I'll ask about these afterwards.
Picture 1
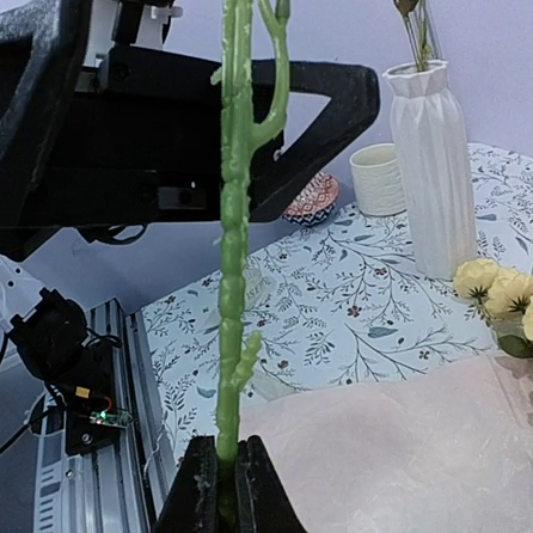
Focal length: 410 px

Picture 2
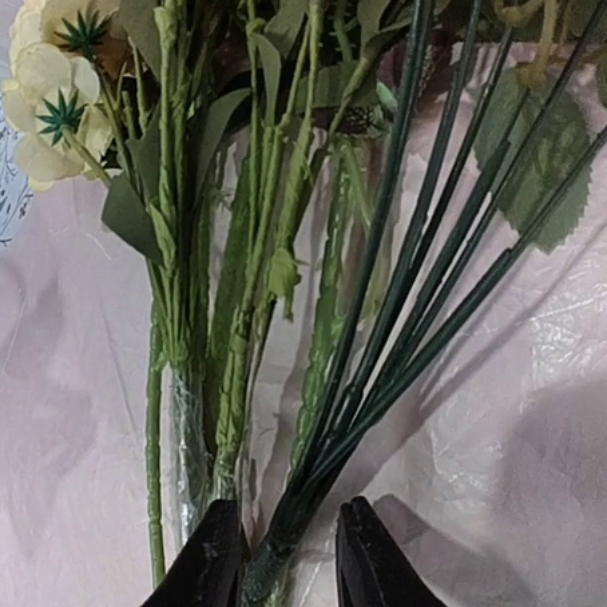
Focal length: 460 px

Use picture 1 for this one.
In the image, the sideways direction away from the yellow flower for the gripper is left.
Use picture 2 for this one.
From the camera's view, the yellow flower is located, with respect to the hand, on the left.
